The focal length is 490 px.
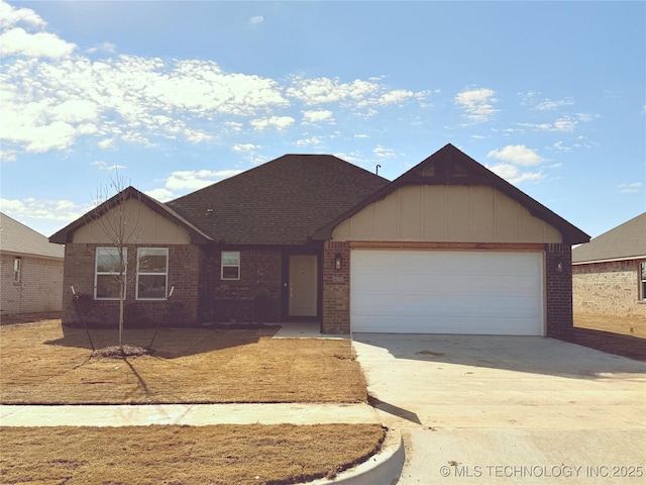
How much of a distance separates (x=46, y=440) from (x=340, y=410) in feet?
10.8

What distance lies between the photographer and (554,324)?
13.6 meters

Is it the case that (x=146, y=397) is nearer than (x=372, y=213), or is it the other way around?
(x=146, y=397)

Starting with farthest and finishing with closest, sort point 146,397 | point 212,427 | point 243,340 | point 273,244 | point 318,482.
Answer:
point 273,244
point 243,340
point 146,397
point 212,427
point 318,482

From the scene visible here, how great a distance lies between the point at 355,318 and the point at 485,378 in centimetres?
595

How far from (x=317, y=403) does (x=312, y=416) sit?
24.5 inches

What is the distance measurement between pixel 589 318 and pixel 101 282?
19.9m

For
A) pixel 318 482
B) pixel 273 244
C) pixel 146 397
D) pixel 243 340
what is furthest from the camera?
pixel 273 244

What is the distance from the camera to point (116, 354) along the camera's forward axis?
32.8 ft

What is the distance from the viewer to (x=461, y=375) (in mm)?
8516

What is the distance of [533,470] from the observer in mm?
4582

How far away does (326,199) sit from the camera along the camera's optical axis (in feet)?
63.5

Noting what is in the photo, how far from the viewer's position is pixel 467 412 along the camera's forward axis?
20.4 feet

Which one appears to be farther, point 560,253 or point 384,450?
point 560,253

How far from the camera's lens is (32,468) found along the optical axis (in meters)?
4.32

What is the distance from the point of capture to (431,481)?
14.4 feet

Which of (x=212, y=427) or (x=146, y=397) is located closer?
(x=212, y=427)

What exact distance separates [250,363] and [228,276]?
8.30m

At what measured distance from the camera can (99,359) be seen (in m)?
9.71

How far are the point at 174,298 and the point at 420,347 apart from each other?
812 cm

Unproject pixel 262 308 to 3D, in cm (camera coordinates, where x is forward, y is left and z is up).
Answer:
(1702, 209, -230)

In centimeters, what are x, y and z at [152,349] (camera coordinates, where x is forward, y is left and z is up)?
(1087, 378, -236)

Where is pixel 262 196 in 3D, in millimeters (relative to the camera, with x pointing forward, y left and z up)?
(19500, 2393, 1830)
